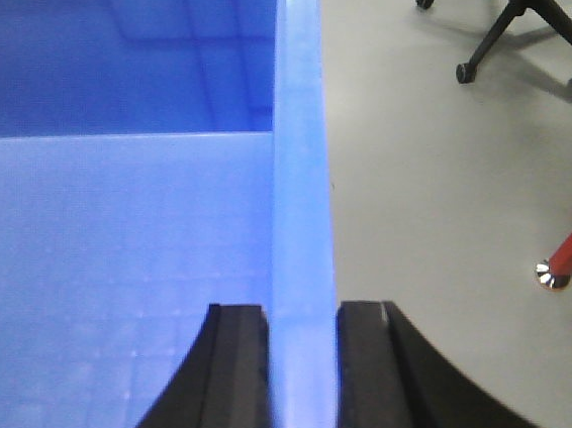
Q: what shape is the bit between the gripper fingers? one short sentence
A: It's a long, straight, narrow strip running up the image.
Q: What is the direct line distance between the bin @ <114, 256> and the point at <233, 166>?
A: Roughly 9.5 centimeters.
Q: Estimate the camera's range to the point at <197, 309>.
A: Roughly 33.1 centimeters.
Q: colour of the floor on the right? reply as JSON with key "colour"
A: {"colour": "grey"}
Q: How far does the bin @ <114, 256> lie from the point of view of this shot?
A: Roughly 29.4 centimeters.
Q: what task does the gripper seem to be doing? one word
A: Grasping
